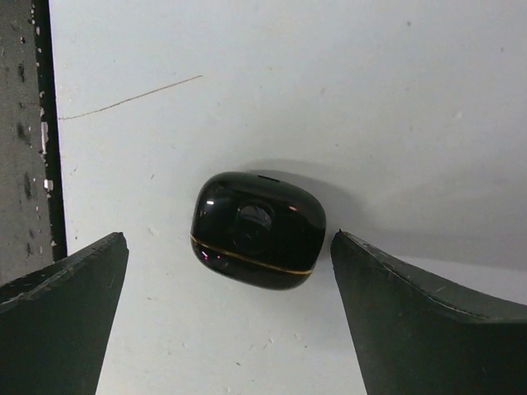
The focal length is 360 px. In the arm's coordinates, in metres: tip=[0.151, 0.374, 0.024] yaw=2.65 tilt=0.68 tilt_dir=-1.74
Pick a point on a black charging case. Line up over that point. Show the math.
Black charging case: at (259, 220)
Spot straight below the gripper: (229, 239)
Error right in the image ≈ 0.015 m
Error up in the image ≈ 0.012 m
Image right, in the arm's axes = (cos(yaw), sin(yaw)) = (cos(2.65), sin(2.65)) = (-0.882, 0.472)
Image up, in the arm's axes = (-sin(yaw), cos(yaw)) = (-0.472, -0.882)
Move = error right · image right + error up · image up = 0.015 · (-0.882, 0.472) + 0.012 · (-0.472, -0.882) = (-0.019, -0.004) m
New position = tip + move = (0.151, 0.374) + (-0.019, -0.004) = (0.132, 0.370) m
Length of the move = √((-0.019)² + (-0.004)²) = 0.019 m
Lined up before moving (within 0.02 m)? 0.019 < 0.02, so yes
